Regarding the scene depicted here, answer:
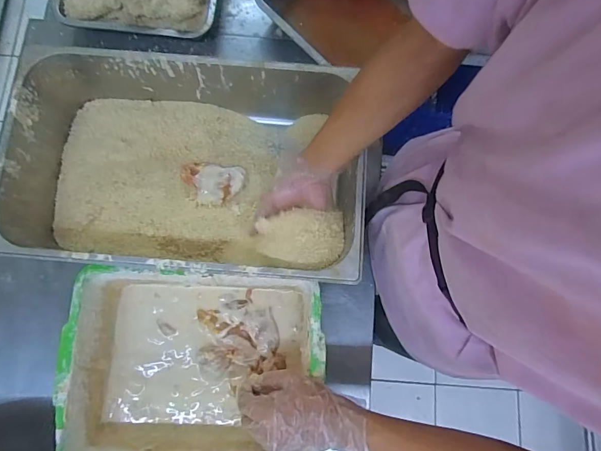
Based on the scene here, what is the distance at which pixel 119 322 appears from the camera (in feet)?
2.043

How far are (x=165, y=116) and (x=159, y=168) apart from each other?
0.092m

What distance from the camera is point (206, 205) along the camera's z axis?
0.661 m

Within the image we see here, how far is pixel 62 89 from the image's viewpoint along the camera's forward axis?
2.149 ft

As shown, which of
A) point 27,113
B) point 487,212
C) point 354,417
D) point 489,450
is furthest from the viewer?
point 27,113

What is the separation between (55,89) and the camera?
2.126 ft

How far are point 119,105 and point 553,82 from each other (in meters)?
0.674

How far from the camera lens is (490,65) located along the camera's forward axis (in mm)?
296

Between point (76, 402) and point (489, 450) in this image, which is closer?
point (489, 450)

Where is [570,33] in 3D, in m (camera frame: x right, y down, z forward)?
(0.146, -0.105, 0.216)

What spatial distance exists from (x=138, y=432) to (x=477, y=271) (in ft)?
1.786

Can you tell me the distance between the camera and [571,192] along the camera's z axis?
0.236m

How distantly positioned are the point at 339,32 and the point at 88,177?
531 mm

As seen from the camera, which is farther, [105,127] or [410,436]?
[105,127]

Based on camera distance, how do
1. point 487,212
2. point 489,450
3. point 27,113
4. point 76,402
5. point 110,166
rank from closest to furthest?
point 487,212, point 489,450, point 76,402, point 27,113, point 110,166

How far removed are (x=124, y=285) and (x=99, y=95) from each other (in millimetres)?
345

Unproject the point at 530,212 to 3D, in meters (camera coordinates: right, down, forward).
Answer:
(0.157, -0.009, 0.272)

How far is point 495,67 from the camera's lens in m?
0.291

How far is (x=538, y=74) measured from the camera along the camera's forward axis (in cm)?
24.5

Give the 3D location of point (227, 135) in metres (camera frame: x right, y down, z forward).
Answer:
(-0.134, -0.164, 0.707)

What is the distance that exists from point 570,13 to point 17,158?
0.671 m

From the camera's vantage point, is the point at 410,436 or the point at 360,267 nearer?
the point at 410,436

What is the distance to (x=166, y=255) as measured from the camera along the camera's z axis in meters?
0.643
